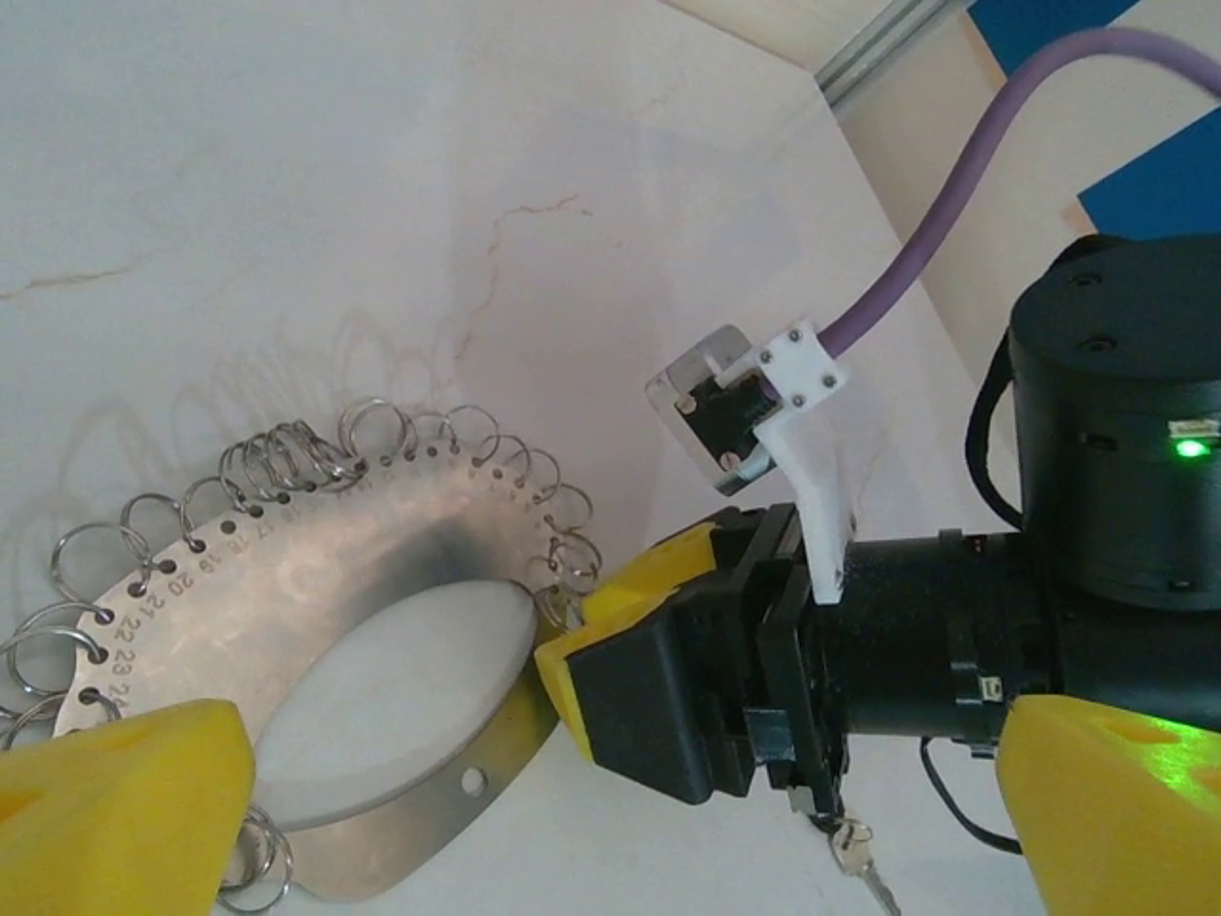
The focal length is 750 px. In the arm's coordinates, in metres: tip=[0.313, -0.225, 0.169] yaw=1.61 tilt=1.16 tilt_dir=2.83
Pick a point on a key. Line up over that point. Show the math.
Key: at (849, 840)
Going straight down, the gripper lands at: (262, 850)
Gap right in the image ~ 0.243 m
Gap up in the image ~ 0.019 m
Image right, in the arm's axes = (cos(yaw), sin(yaw)) = (cos(1.61), sin(1.61)) = (-0.039, 0.999)
Image up, in the arm's axes = (-sin(yaw), cos(yaw)) = (-0.999, -0.039)
Move = gap right * image right + gap up * image up = 0.243 * (-0.039, 0.999) + 0.019 * (-0.999, -0.039) = (-0.028, 0.242) m
New position = tip + move = (0.313, -0.225) + (-0.028, 0.242) = (0.285, 0.017) m
Distance to move = sqrt((-0.028)**2 + 0.242**2) = 0.244 m
Lined up to begin with (within 0.02 m)? 0.244 >= 0.02, so no
